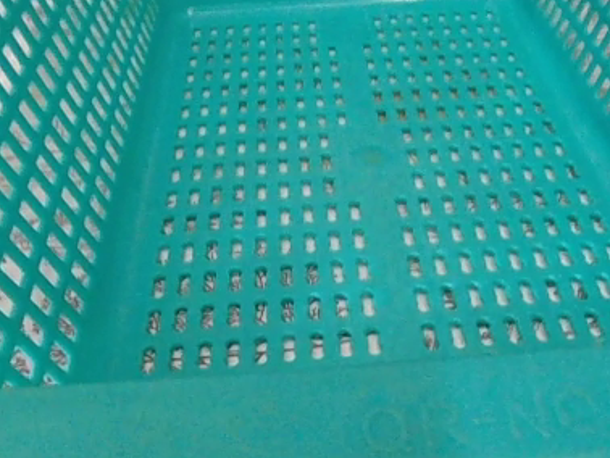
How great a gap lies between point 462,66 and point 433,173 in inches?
3.26

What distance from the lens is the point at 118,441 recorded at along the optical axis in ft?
0.233

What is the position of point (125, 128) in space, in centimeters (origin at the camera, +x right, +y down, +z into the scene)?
(-7.5, -4.2, 26.7)

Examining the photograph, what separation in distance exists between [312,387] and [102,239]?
0.547ft

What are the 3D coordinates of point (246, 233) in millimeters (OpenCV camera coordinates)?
(-22, 2, 239)

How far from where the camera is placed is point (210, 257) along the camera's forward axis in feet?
0.768

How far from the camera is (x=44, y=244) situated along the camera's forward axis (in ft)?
0.620

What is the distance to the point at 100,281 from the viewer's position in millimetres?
213

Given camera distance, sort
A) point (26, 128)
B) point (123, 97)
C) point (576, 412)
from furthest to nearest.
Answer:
point (123, 97)
point (26, 128)
point (576, 412)

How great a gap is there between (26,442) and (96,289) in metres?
0.144

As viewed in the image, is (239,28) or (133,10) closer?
(133,10)

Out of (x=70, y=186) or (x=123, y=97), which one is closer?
(x=70, y=186)

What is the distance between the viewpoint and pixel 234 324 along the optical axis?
209 mm

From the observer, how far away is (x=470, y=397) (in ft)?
0.236

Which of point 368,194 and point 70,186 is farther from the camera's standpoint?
point 368,194

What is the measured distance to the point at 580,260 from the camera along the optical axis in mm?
218

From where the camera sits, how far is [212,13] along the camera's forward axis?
1.169ft

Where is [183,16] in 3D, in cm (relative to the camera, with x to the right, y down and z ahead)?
(-6.6, -11.6, 35.2)

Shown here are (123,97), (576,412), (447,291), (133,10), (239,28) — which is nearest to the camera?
(576,412)

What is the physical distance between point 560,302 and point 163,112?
7.52 inches

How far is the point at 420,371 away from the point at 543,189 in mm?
192

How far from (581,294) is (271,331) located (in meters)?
0.106

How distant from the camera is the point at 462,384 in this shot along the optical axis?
0.239 feet
